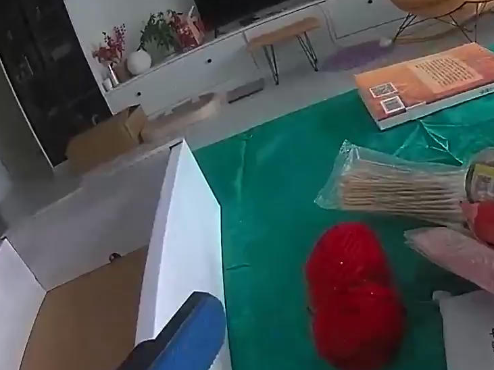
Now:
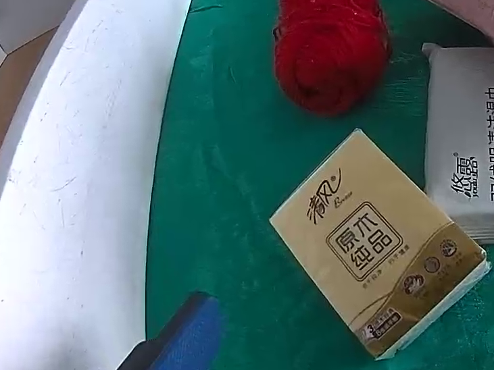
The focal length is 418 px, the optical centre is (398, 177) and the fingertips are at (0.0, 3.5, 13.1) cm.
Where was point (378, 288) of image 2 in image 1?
out of view
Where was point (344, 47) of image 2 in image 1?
[369, 325]
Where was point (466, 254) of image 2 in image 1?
out of view
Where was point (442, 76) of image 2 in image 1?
[452, 325]
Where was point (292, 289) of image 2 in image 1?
out of view
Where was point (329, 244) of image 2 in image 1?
out of view
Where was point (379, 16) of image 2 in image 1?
[390, 285]
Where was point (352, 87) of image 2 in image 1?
[381, 352]
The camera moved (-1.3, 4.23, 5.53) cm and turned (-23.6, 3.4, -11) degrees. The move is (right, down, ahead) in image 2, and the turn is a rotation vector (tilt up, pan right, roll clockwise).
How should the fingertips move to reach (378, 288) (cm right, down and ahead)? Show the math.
Same point in image 1: out of view, so can't triangulate
Estimated depth ≈ 14.5 cm
Right of the camera = (x − centre x) × depth / focal length = (378 − 398) × 14.5 / 418 = -0.7 cm
Down from the camera = (y − centre y) × depth / focal length = (288 − 177) × 14.5 / 418 = 3.9 cm
From the fingertips = (right, down, depth) − fingertips = (-0.7, 3.9, 14.5) − (0.0, 3.5, 13.1) = (-0.7, 0.4, 1.4) cm
Would the fingertips close on that exact spot? maybe
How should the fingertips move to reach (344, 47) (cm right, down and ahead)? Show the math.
Same point in image 1: (369, 325)
Lens distortion: too large to triangulate
Estimated depth ≈ 19.2 cm
Right of the camera ≈ -2.6 cm
Down from the camera ≈ -6.2 cm
From the fingertips = (right, down, depth) − fingertips = (-2.6, -6.2, 19.2) − (0.0, 3.5, 13.1) = (-2.6, -9.7, 6.1) cm
Would the fingertips close on that exact spot? no
